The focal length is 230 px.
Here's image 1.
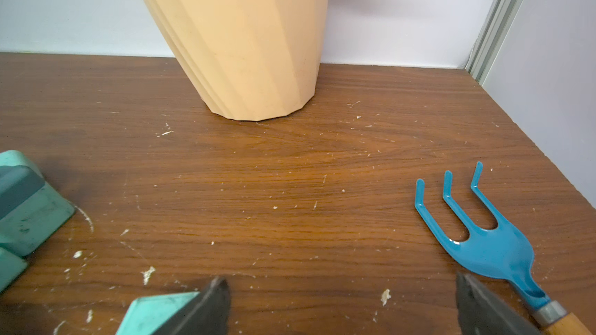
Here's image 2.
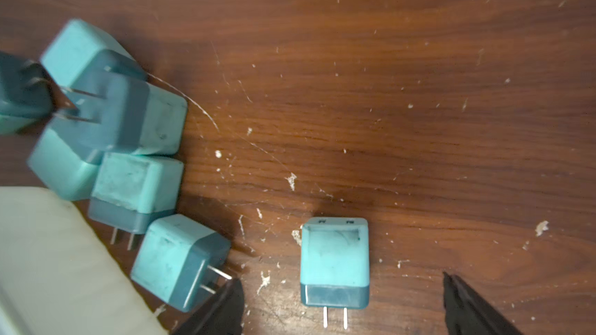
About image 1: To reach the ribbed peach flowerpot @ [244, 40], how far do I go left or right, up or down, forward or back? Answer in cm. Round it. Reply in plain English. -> The hand-frame displacement from the fingertips to the ribbed peach flowerpot @ [244, 40] is 8 cm to the left, 8 cm up and 17 cm forward.
